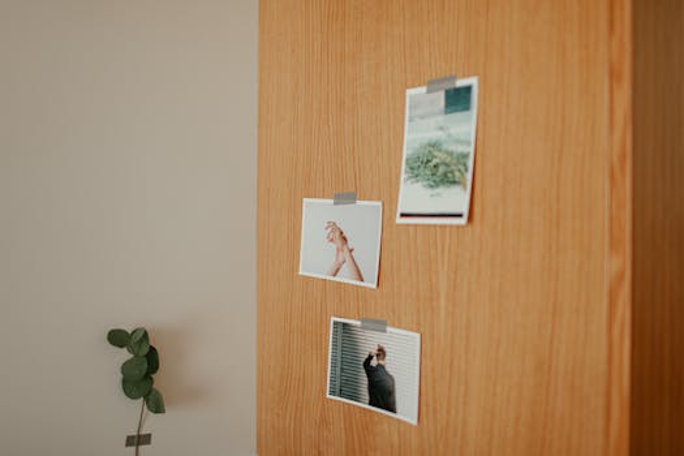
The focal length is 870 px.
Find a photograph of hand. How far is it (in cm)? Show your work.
Location: (342, 241)
Endpoints: (309, 198), (373, 287)
Apparent span = √((373 - 309)² + (287 - 198)²) = 110 px
Real span ≈ 13.5 cm
Distance = focal length × real span / apparent span = 870 × 13.5 / 110 = 106.8 cm
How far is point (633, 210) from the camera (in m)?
0.81
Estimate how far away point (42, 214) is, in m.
1.25
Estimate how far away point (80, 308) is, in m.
1.26
